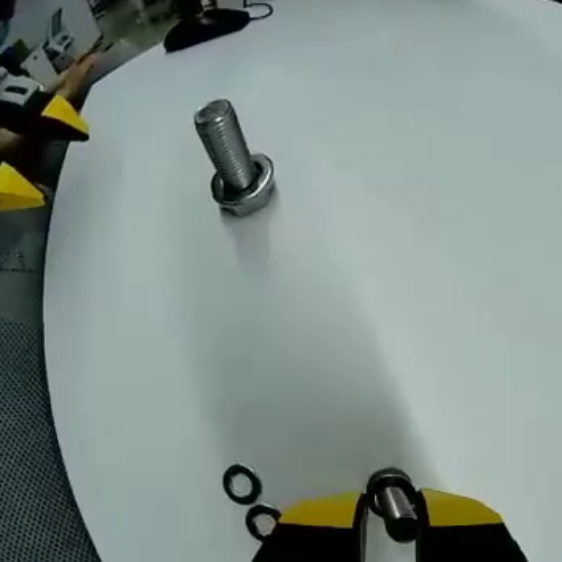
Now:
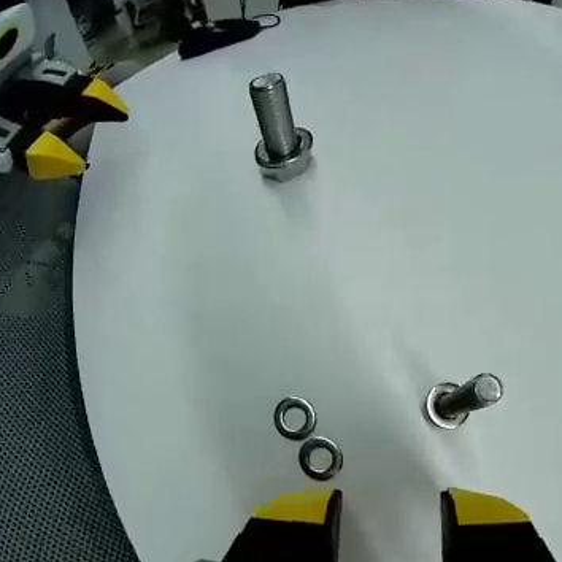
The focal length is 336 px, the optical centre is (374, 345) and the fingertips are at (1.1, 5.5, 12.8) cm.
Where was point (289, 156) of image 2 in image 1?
[247, 190]
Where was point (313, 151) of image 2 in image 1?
[276, 180]
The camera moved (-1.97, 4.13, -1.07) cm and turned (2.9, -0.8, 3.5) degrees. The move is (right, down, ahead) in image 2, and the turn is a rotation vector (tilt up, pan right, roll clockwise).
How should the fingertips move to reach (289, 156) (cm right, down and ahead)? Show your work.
Same point in image 1: (247, 190)
Lens distortion: too large to triangulate
Depth by eye: about 17.0 cm
Right of the camera: about -5.0 cm
Down from the camera: about -11.1 cm
From the fingertips = (right, down, depth) - fingertips = (-5.0, -11.1, 17.0) - (1.1, 5.5, 12.8) = (-6.1, -16.6, 4.2) cm
Between the fingers? no
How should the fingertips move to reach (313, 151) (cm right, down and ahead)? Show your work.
Same point in image 1: (276, 180)
Lens distortion: too large to triangulate
Depth by eye: about 19.3 cm
Right of the camera: about -4.0 cm
Down from the camera: about -12.8 cm
From the fingertips = (right, down, depth) - fingertips = (-4.0, -12.8, 19.3) - (1.1, 5.5, 12.8) = (-5.1, -18.3, 6.5) cm
Between the fingers? no
